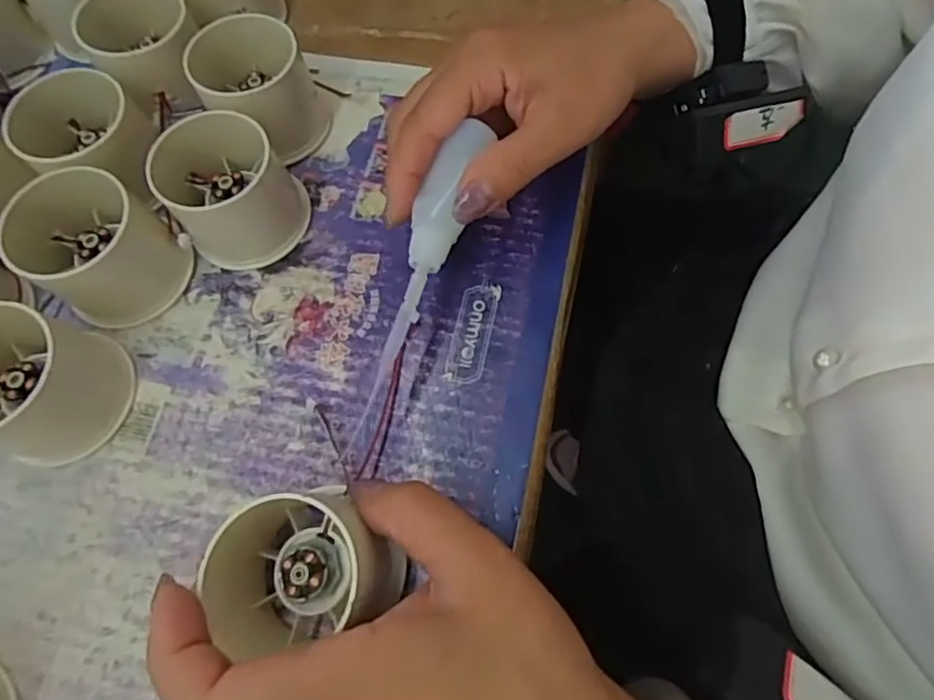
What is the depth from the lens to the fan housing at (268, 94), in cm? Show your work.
Edge pixels: (221, 18), (295, 163)
Real size across the line of sight: about 7.9 cm
Apparent size = sqrt((295 - 221)^2 + (163 - 18)^2) = 163 px
Focal length: about 630 px
Distance from the camera = focal length * real size / apparent size = 630 * 7.9 / 163 = 30.5 cm
